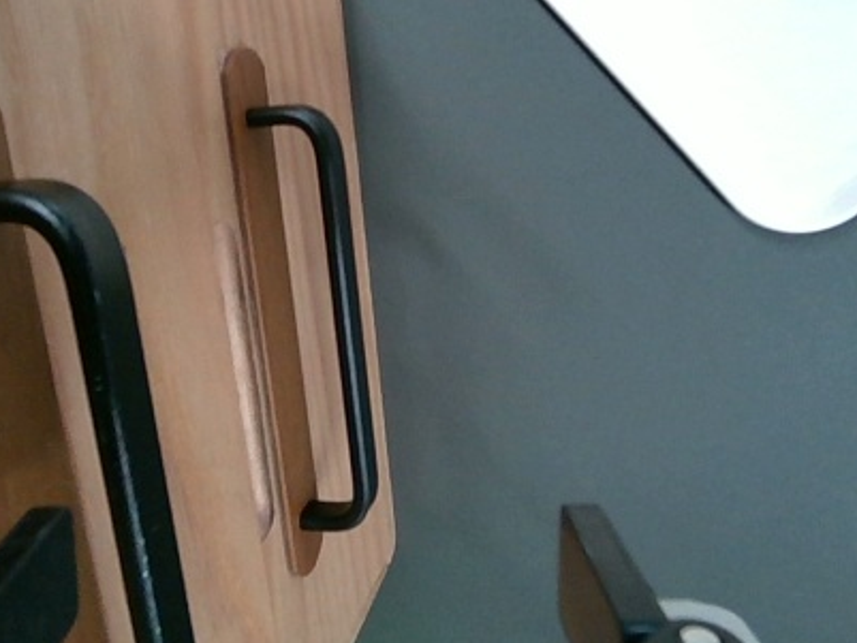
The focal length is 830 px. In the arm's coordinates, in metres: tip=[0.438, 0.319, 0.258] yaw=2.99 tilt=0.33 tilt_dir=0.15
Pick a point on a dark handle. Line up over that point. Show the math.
Dark handle: pixel (330, 515)
Going straight down, the gripper lands at: (518, 222)
Error right in the picture ≈ -0.054 m
Error up in the picture ≈ -0.095 m
Picture right, in the arm's axes = (cos(yaw), sin(yaw)) = (cos(2.99), sin(2.99)) = (-0.989, 0.151)
Picture up, in the arm's axes = (-sin(yaw), cos(yaw)) = (-0.151, -0.989)
Move = error right × picture right + error up × picture up = -0.054 × (-0.989, 0.151) + (-0.095) × (-0.151, -0.989) = (0.068, 0.086) m
Goal = tip + move = (0.438, 0.319) + (0.068, 0.086) = (0.506, 0.405) m
Distance to move = √(0.068² + 0.086²) = 0.110 m
Lined up already (within 0.02 m)? 0.110 ≥ 0.02, so no
